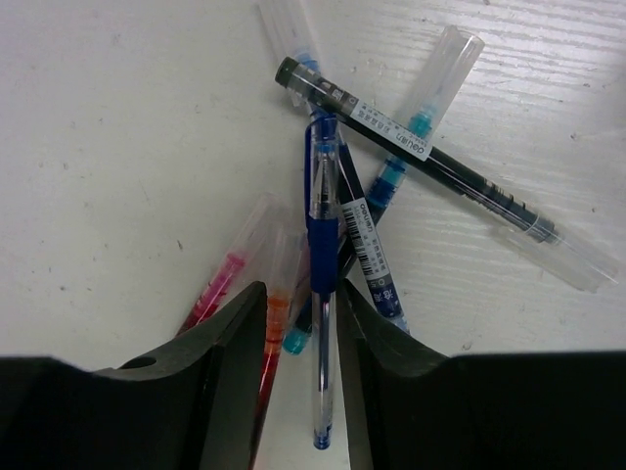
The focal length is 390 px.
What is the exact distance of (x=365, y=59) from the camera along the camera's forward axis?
145 mm

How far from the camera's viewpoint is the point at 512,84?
0.453 feet

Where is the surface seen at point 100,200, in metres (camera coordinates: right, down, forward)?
(-0.100, -0.018, 0.178)

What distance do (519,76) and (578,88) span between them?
0.067 ft

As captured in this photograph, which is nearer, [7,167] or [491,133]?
[491,133]

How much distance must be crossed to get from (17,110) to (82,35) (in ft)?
0.161

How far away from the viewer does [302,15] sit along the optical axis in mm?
145

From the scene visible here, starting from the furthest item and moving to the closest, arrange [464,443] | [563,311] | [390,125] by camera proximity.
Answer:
[563,311], [390,125], [464,443]

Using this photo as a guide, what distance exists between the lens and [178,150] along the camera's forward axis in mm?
166

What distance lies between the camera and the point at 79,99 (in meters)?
0.168

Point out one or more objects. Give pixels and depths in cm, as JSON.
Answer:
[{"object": "blue-gripped pen", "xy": [323, 225], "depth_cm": 14.1}, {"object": "black pen", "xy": [411, 137], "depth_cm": 13.3}]

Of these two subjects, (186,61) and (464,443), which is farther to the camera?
(186,61)

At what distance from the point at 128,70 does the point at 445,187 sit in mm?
139

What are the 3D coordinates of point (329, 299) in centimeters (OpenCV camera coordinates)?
(0.6, 2.4, 15.5)

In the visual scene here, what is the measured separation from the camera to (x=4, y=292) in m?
0.203

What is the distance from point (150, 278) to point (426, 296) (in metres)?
0.128

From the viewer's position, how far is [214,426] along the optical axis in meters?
0.070

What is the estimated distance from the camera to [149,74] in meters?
0.160
